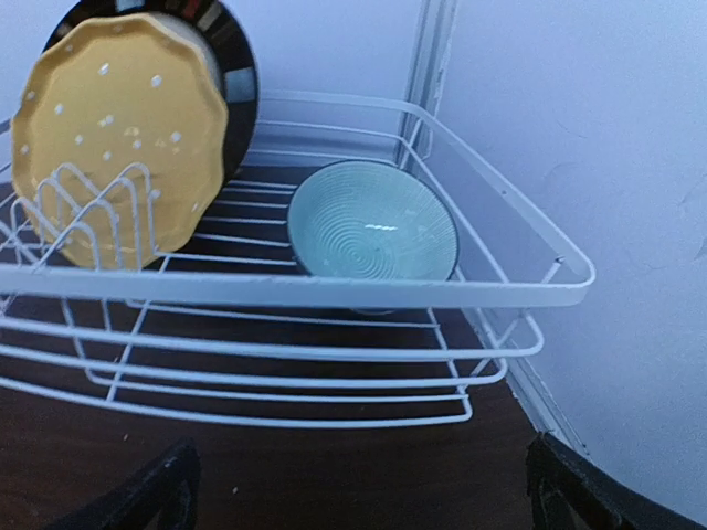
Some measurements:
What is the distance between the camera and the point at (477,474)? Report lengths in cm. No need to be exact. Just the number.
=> 17
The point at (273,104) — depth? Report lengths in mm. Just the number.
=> 434
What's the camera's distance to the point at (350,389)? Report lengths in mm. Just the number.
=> 209
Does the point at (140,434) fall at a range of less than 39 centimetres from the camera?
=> Yep.
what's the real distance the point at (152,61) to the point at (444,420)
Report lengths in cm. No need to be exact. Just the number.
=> 30
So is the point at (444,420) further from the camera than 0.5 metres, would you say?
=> Nope.
